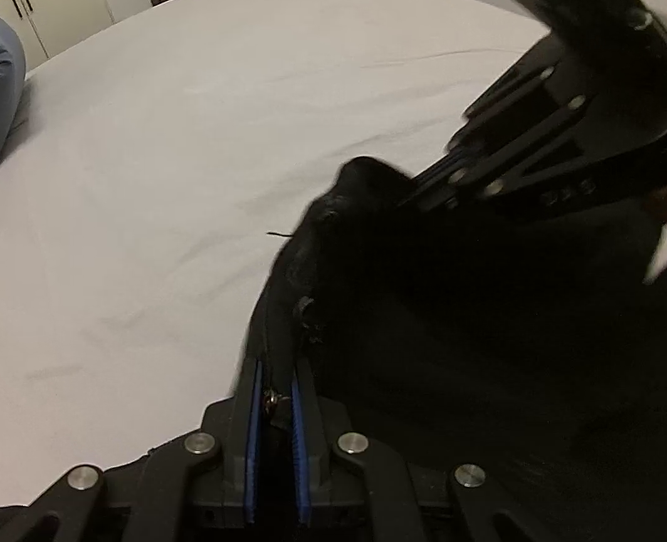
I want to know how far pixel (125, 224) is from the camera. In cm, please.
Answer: 32.6 centimeters
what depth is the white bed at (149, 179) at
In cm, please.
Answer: 36.2 centimeters
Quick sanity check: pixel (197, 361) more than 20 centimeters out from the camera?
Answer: yes
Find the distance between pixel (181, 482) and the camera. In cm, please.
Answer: 6.2 centimeters
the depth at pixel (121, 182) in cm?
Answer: 36.5 centimeters
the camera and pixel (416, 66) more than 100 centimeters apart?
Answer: no
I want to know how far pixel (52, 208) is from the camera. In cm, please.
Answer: 35.4 centimeters
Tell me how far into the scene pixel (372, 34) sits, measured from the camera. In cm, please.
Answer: 54.1 centimeters
